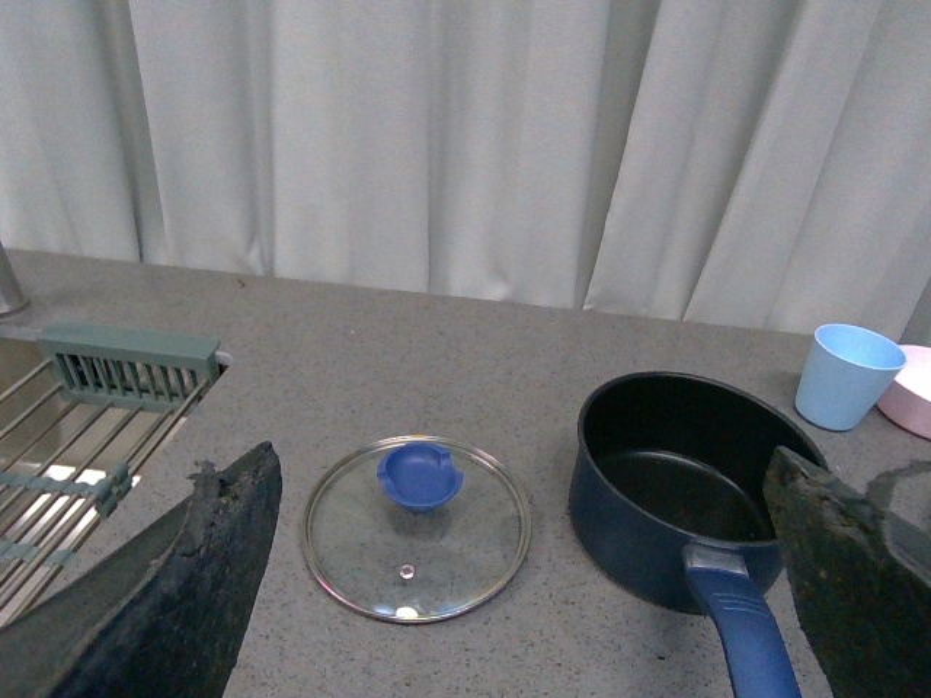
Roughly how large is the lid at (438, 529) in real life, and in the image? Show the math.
Actual size ≈ 16.6 cm
Endpoints: (303, 529), (530, 529)
Size in the image = 530 − 303 = 227 px
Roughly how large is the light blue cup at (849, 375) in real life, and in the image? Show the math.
Actual size ≈ 10.3 cm
Endpoints: (832, 429), (866, 328)
Size in the image = √((866 − 832)² + (429 − 328)²) = 107 px
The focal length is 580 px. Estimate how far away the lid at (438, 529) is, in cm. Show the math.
Depth = focal length × actual size ÷ size in the image = 580 × 16.6 ÷ 227 = 42.4 cm
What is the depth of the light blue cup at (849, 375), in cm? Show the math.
Depth = focal length × actual size ÷ size in the image = 580 × 10.3 ÷ 107 = 55.8 cm
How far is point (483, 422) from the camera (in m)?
0.541
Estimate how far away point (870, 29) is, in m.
0.529
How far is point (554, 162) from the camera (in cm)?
62.1
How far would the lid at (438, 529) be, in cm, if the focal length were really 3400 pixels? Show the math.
Depth = focal length × actual size ÷ size in the image = 3400 × 16.6 ÷ 227 = 248.6 cm
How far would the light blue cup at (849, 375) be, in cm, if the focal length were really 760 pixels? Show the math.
Depth = focal length × actual size ÷ size in the image = 760 × 10.3 ÷ 107 = 73.2 cm
